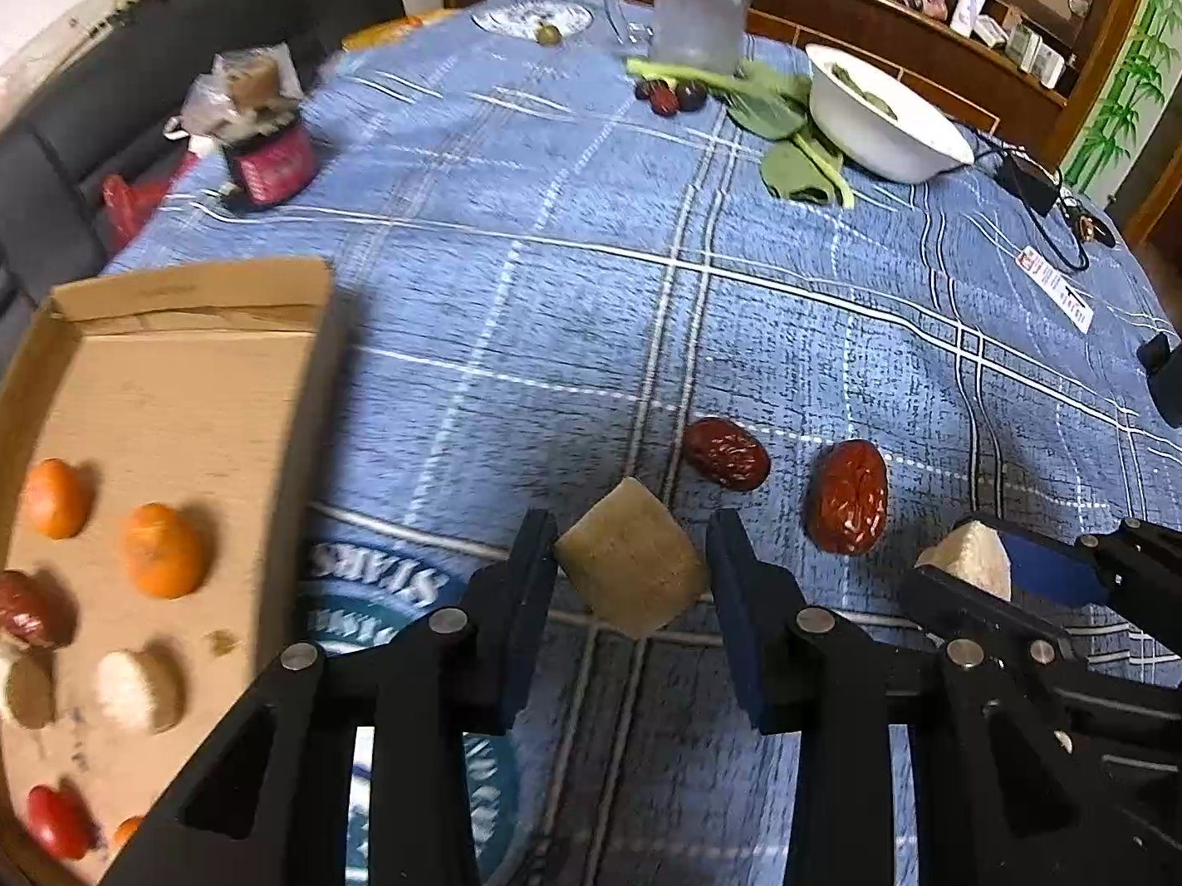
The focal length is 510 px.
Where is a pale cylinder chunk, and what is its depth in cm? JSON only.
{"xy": [630, 560], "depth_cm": 10.5}
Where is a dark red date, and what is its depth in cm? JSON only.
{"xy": [722, 452], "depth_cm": 17.0}
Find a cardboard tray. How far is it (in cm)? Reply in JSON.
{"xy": [251, 332], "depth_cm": 18.4}
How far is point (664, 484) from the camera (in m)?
0.177
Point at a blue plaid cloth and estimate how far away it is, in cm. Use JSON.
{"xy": [570, 272], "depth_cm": 22.5}
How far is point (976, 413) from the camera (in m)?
0.210
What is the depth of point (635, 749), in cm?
12.6
